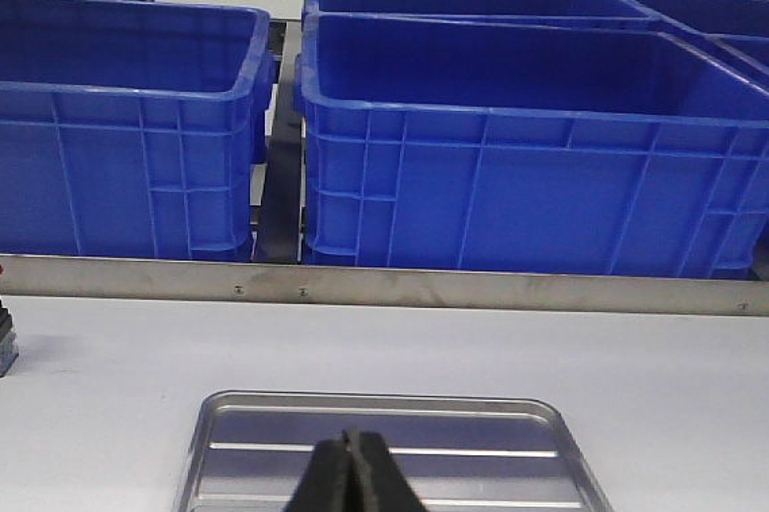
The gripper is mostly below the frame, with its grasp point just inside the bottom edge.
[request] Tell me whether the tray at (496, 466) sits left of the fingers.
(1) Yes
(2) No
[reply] 2
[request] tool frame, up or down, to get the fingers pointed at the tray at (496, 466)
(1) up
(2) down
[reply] 2
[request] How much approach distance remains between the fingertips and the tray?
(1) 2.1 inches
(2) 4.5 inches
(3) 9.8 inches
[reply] 3
